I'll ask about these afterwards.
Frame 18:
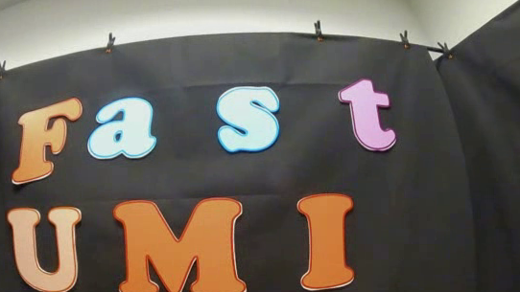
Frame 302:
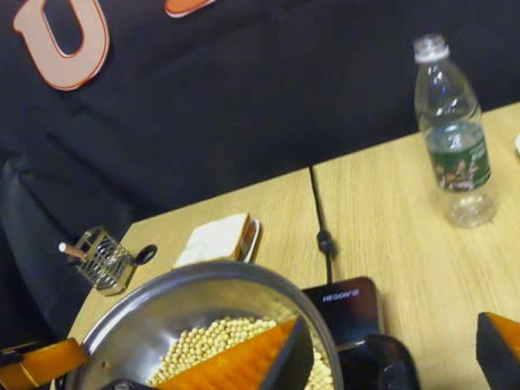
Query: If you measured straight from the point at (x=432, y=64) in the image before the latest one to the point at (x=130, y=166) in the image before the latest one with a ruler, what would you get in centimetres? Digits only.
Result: 126.7
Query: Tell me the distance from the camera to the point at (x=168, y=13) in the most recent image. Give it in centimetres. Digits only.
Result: 56.4
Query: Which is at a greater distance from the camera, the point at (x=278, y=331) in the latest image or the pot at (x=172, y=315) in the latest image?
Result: pot at (x=172, y=315) in the latest image
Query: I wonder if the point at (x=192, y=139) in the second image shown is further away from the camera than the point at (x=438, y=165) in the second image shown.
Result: yes
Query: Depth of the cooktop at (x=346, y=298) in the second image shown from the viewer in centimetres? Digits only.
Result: 28.9
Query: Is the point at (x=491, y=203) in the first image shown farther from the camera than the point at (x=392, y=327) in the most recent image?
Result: yes
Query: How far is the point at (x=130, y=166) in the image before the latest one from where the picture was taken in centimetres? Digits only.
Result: 86.1
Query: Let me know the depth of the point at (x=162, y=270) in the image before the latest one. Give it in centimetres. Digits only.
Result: 74.8
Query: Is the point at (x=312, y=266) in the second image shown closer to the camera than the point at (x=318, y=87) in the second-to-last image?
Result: yes
